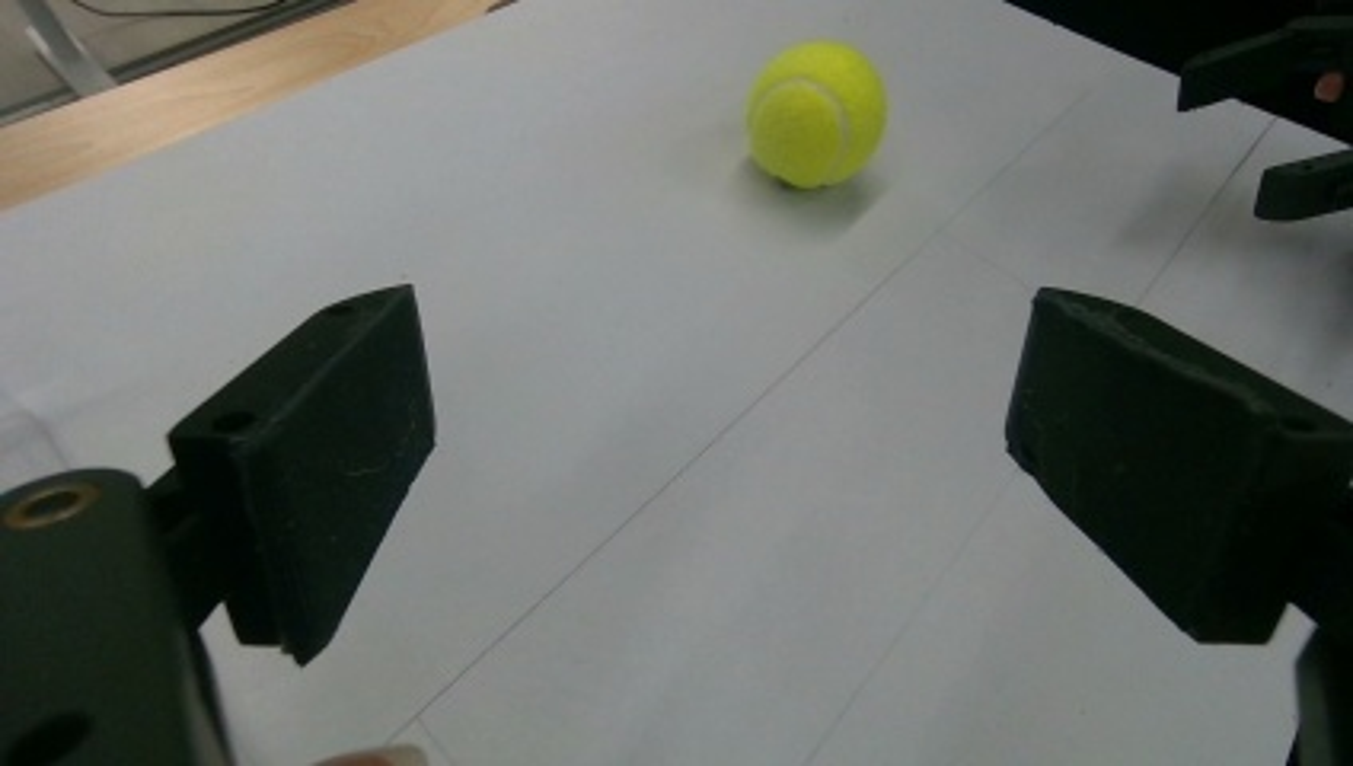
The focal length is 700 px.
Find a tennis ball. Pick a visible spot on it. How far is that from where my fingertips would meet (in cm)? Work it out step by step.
Where the fingertips would meet: pixel (707, 353), depth ~ 10.8 cm
Tennis ball: pixel (818, 97), depth ~ 30.3 cm
Forward = object depth - fingertip depth = 30.3 - 10.8 = 19.5 cm
Right of the fingertips ~ 5.8 cm
Down from the fingertips ~ -12.1 cm
Straight-line distance = sqrt(forward**2 + right**2 + down**2) = sqrt(19.5**2 + 5.8**2 + (-12.1)**2) = 23.7 cm
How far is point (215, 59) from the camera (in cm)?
41.6
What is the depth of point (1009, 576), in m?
0.243
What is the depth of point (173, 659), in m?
0.047
